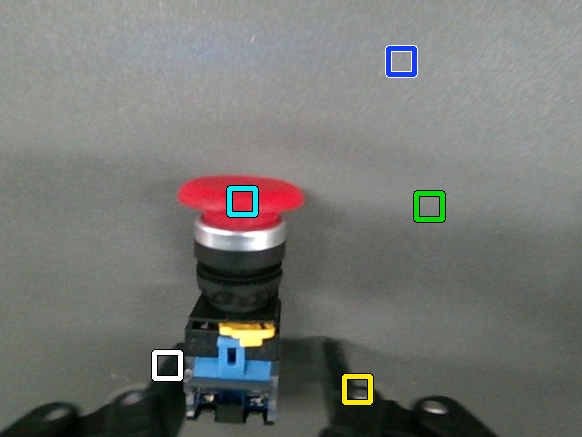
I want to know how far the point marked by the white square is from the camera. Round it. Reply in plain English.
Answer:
From the viewpoint of this photo, the point marked by the white square is 14 cm away.
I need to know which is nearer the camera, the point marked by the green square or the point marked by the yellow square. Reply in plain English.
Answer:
Measured from the camera, the closer of the point marked by the green square and the point marked by the yellow square is the point marked by the yellow square.
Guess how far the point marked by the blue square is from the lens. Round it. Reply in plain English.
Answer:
From where the picture was taken, the point marked by the blue square is about 13 cm away.
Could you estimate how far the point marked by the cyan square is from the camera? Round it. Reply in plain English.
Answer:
The distance from the camera to the point marked by the cyan square comes out to 12 cm.
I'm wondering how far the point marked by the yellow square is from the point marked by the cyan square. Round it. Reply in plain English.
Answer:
Measured in 3D, the distance from the point marked by the cyan square to the point marked by the yellow square is 7 cm.
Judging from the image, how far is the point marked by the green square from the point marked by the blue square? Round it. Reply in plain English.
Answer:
As the crow flies, the point marked by the green square to the point marked by the blue square is 5 cm.
